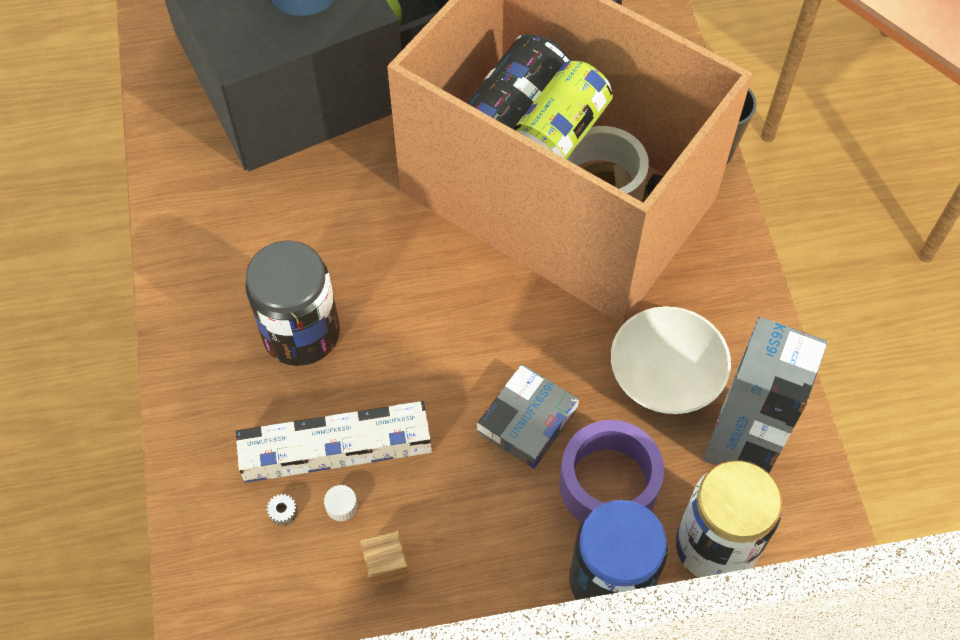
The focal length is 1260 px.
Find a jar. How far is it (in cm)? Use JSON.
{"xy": [566, 108], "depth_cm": 126.6}
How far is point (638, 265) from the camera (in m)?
1.260
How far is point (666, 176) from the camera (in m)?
1.182
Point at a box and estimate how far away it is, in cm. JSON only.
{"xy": [333, 441], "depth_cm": 125.3}
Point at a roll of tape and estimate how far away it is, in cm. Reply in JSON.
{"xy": [609, 440], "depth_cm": 126.6}
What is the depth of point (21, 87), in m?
2.528
